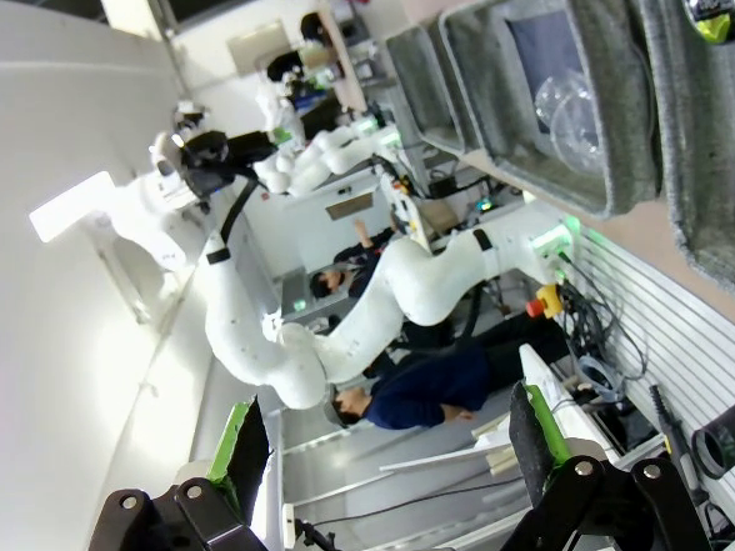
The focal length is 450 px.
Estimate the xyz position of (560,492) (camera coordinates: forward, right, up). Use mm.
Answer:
(87, 43, -48)

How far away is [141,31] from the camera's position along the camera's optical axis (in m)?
4.779

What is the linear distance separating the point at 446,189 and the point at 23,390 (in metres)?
2.283

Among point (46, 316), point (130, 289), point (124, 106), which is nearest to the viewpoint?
point (46, 316)

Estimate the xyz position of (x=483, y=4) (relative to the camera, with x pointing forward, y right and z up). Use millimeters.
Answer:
(438, 129, 305)

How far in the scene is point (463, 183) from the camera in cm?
238.9

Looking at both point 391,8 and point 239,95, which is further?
point 239,95

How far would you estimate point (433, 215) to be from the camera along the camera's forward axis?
2572mm

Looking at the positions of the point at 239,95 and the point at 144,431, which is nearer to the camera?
the point at 144,431

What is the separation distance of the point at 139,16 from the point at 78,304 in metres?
4.540

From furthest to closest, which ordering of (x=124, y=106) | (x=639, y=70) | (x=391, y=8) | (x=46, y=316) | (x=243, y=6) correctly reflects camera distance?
(x=243, y=6)
(x=391, y=8)
(x=124, y=106)
(x=46, y=316)
(x=639, y=70)

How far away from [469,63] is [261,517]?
128.76 inches

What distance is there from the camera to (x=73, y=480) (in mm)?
1566

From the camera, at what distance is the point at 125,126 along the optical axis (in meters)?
3.428

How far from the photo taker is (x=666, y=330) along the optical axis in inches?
25.71

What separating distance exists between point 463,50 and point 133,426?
2426 mm

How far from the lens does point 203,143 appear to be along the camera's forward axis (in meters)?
0.638

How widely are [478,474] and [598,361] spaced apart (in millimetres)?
2900

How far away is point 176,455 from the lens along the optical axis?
2.456 meters

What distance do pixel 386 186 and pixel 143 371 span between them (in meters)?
1.902

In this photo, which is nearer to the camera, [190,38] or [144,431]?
[144,431]

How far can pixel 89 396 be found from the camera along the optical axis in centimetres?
192.3

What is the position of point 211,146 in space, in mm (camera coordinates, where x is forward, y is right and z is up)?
(633, -231, 192)
